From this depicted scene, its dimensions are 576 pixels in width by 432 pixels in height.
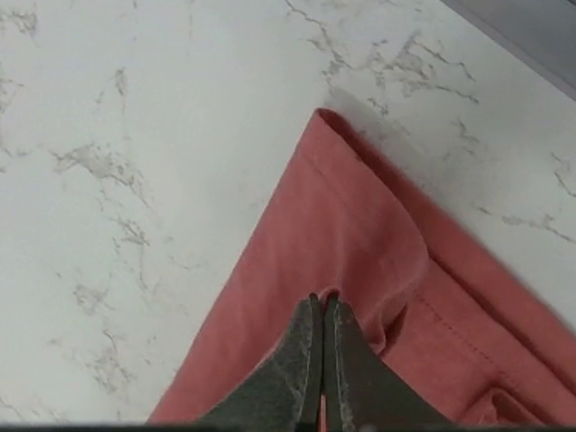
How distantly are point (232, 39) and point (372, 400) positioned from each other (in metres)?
0.19

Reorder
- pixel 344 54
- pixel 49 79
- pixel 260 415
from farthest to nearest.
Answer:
pixel 49 79 > pixel 344 54 > pixel 260 415

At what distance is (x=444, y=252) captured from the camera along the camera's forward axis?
203mm

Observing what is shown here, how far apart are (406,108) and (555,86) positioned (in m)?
0.05

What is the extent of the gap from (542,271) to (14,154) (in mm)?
300

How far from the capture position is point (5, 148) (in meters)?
0.36

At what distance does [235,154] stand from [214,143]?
1.2 cm

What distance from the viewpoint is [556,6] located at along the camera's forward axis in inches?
6.80

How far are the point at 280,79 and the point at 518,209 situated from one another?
10.2cm

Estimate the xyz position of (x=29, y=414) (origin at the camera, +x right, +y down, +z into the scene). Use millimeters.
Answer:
(-177, 137, 422)

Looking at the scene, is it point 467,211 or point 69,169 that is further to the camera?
point 69,169

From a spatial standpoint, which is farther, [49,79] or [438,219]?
[49,79]

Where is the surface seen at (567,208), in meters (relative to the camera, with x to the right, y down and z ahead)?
(0.085, -0.002, 0.177)

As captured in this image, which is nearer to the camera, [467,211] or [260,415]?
[260,415]

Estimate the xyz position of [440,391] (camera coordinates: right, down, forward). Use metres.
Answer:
(0.056, 0.064, 0.215)

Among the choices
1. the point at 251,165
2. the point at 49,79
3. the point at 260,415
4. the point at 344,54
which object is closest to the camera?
the point at 260,415

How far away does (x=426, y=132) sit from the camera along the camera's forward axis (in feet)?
0.66

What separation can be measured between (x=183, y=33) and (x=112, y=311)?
159 mm

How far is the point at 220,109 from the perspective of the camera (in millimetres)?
254

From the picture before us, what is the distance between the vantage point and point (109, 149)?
0.30m

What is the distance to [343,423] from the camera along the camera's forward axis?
0.08 m

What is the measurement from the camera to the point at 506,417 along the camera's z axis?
0.20 m

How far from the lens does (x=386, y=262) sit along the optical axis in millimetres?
210
